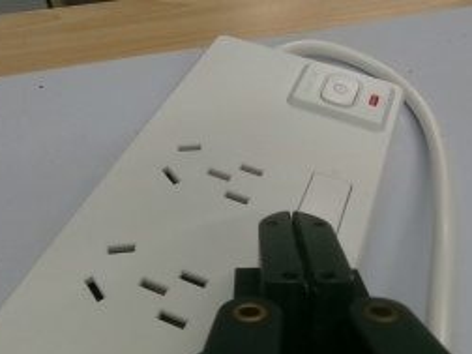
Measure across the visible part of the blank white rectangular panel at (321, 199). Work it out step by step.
Physical span: about 1.4 cm
Endpoints: (305, 194), (346, 208)
Span in pixels = sqrt((346 - 305)^2 + (208 - 194)^2) = 43 px
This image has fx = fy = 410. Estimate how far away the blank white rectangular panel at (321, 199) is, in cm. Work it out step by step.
Depth = focal length * physical span / span in pixels = 410 * 1.4 / 43 = 13.3 cm
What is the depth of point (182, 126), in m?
0.148
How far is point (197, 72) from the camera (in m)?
0.166
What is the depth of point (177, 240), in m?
0.121
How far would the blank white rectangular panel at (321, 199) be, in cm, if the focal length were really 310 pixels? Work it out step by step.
Depth = focal length * physical span / span in pixels = 310 * 1.4 / 43 = 10.1 cm
